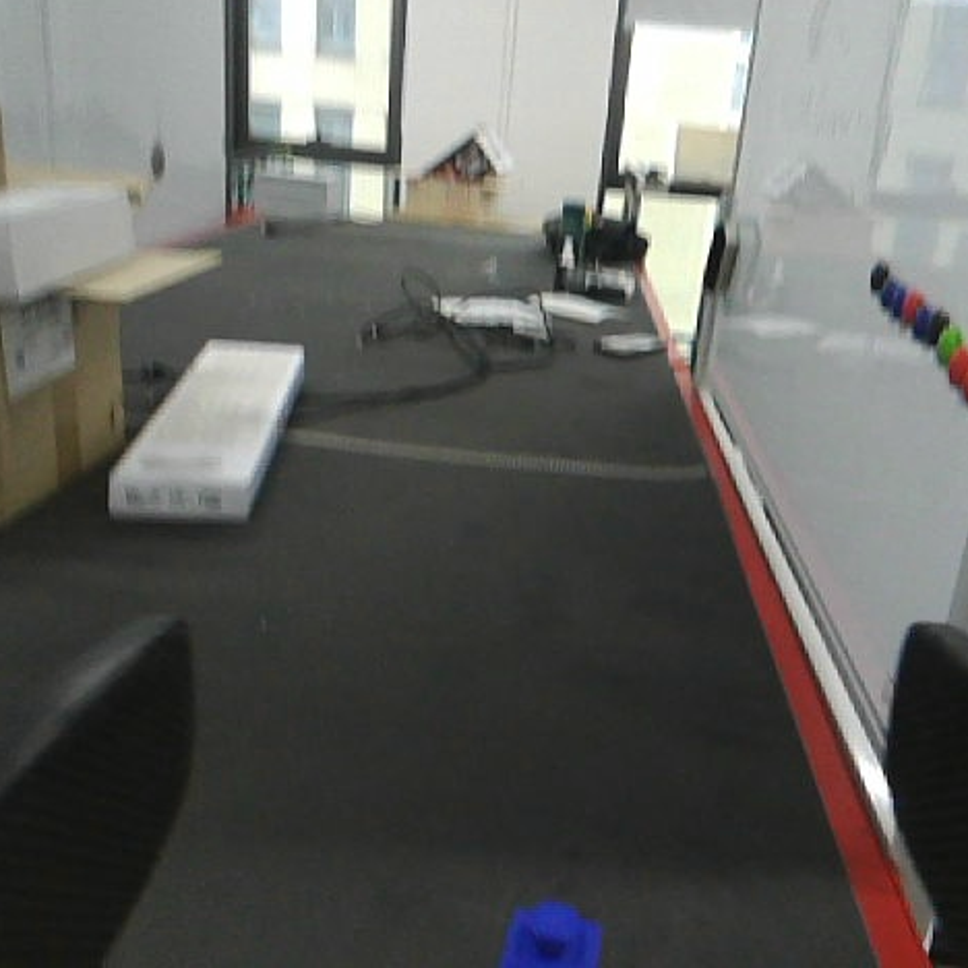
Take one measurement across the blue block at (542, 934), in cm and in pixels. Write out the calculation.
Actual size ≈ 4.8 cm
Edges: (507, 934), (600, 934)
Size in the image = 600 - 507 = 93 px
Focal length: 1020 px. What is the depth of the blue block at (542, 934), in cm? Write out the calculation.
Depth = focal length * actual size / size in the image = 1020 * 4.8 / 93 = 52.6 cm
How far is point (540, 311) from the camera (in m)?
2.361
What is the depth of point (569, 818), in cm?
71.6
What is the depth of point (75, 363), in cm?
115.1
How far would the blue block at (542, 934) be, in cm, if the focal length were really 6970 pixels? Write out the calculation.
Depth = focal length * actual size / size in the image = 6970 * 4.8 / 93 = 359.7 cm
